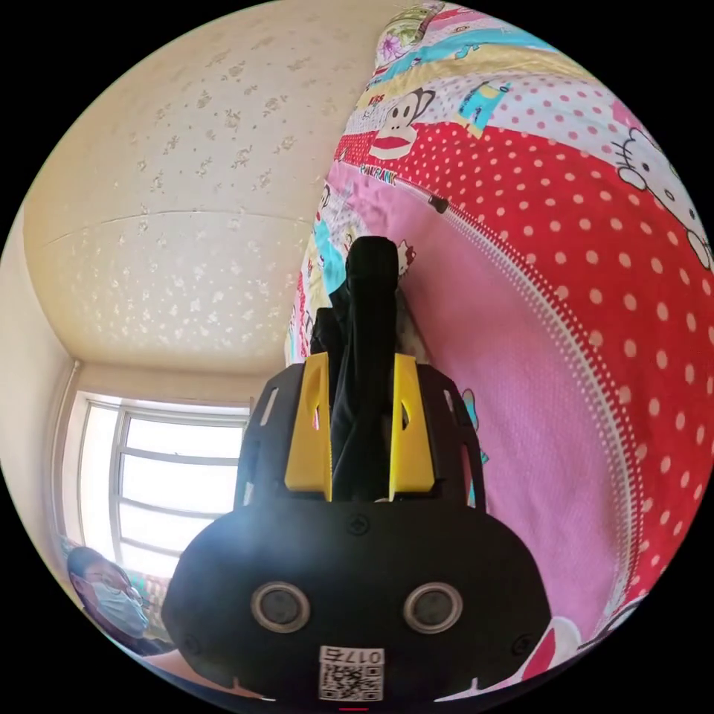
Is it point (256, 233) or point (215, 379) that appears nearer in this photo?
point (256, 233)

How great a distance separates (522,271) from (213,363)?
5.286ft

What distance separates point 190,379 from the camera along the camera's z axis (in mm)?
1261

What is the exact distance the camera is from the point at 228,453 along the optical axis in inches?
51.49

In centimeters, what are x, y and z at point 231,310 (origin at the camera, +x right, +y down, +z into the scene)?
(-63.6, -27.5, 92.2)

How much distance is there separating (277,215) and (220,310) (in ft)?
1.89

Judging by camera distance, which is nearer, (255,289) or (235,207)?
(235,207)

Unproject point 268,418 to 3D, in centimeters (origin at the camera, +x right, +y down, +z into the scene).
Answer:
(-3.6, 2.2, 7.9)

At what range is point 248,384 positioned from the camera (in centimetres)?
142.1

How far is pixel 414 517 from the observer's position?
45mm

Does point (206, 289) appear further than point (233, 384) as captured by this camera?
No

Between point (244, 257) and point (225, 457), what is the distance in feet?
4.39

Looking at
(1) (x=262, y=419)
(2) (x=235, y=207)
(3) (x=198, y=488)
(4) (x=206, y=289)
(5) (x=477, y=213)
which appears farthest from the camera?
(3) (x=198, y=488)

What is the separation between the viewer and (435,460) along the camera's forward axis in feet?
0.22

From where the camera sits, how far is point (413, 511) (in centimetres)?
4.7

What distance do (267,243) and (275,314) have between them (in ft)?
1.33

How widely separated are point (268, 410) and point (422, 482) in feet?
0.21

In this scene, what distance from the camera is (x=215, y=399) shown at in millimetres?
1279

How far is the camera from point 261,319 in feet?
3.35

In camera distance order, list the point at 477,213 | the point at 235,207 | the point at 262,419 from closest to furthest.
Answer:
the point at 262,419 < the point at 477,213 < the point at 235,207

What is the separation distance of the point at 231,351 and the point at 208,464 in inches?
33.28

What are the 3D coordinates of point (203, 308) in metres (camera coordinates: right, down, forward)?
(-0.779, -0.286, 0.863)

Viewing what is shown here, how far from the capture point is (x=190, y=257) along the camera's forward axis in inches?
24.33
